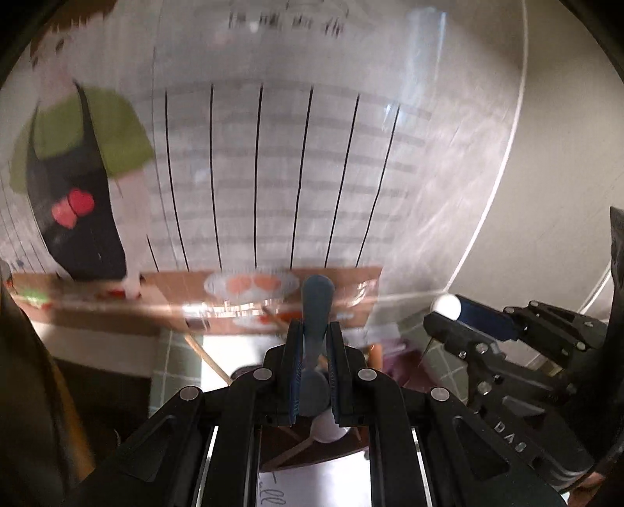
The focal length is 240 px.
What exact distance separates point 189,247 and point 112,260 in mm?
114

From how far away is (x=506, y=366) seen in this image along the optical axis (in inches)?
3.35

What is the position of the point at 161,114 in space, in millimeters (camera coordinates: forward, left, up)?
(142, 126, 124)

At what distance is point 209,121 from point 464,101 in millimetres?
251

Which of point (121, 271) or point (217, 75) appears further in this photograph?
point (121, 271)

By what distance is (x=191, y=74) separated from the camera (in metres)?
0.128

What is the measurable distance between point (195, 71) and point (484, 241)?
39.4cm

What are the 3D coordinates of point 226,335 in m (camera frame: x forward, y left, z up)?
(0.313, 0.122, -0.102)

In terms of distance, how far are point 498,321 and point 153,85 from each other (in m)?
0.313

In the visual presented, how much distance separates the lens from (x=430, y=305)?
36.7 cm

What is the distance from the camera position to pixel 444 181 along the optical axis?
9.25 inches

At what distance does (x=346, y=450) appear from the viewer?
141mm

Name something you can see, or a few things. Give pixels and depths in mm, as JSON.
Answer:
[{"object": "big wall poster", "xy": [273, 156], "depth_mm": 192}, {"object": "slate-blue handle", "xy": [318, 308], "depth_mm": 124}]

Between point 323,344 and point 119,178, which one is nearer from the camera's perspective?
point 323,344

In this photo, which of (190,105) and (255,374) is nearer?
(255,374)

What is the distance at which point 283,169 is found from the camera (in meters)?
0.201

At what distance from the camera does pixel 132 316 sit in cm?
26.6

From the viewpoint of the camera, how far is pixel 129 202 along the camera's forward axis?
0.183 metres
